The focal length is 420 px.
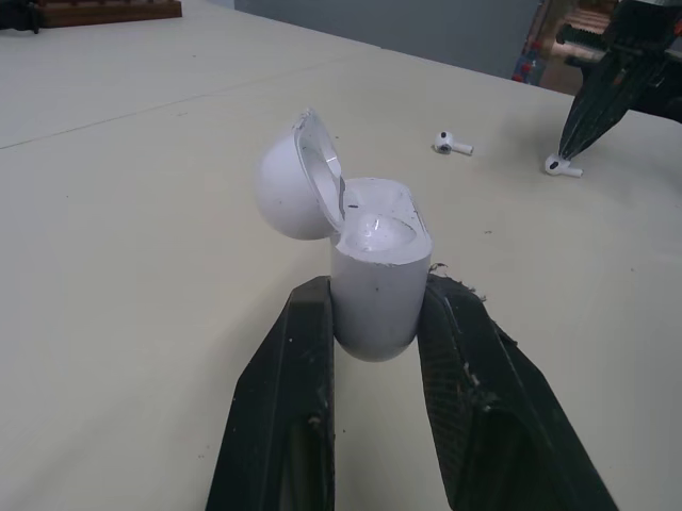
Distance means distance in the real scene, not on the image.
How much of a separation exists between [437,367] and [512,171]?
273 millimetres

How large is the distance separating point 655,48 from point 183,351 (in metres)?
0.321

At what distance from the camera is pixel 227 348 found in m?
0.154

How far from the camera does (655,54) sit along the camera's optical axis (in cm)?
26.1

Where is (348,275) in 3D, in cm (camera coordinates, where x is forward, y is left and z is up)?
(8.0, -0.1, -0.4)

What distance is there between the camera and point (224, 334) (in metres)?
0.159

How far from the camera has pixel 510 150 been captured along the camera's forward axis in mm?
344

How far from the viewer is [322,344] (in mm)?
69

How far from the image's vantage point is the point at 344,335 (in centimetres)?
8.7

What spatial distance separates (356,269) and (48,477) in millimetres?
106

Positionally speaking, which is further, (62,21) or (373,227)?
(62,21)

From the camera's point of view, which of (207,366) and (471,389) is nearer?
(471,389)

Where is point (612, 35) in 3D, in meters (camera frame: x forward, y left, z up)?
(0.267, -0.174, 0.142)

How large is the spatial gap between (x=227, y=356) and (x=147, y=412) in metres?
0.031

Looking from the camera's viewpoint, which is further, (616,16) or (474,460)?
(616,16)

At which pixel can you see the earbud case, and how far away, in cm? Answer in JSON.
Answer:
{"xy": [373, 292], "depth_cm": 7.9}

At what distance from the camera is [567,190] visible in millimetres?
297

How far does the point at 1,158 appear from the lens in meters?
0.241
